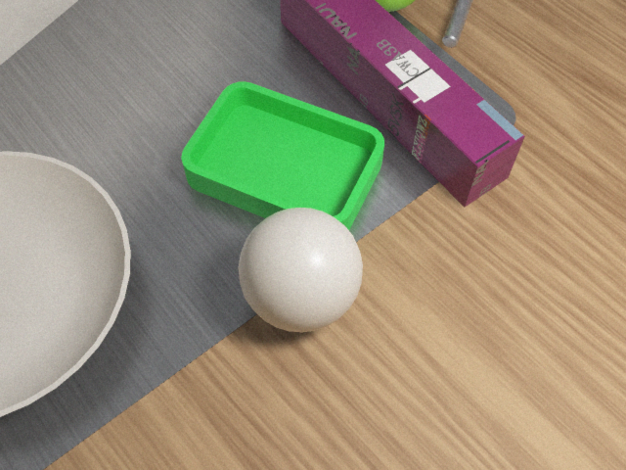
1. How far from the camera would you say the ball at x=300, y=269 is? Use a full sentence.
The estimated depth of the ball at x=300, y=269 from the camera is 368 millimetres.
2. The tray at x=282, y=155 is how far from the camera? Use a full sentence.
In camera coordinates, the tray at x=282, y=155 has a depth of 477 millimetres.
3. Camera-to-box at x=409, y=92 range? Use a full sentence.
The box at x=409, y=92 lies at roughly 450 millimetres from the camera.
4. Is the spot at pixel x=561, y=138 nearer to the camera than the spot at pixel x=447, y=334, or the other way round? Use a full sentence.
Of the spot at pixel x=447, y=334 and the spot at pixel x=561, y=138, the shallower in depth is the spot at pixel x=447, y=334.
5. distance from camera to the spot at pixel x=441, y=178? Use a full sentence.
From the lens, the spot at pixel x=441, y=178 is about 465 millimetres away.
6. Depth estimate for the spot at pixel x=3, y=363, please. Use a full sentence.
Along the camera's viewing axis, the spot at pixel x=3, y=363 is 406 millimetres out.
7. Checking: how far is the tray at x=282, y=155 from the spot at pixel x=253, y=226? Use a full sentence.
A straight line from the tray at x=282, y=155 to the spot at pixel x=253, y=226 would be 54 millimetres long.
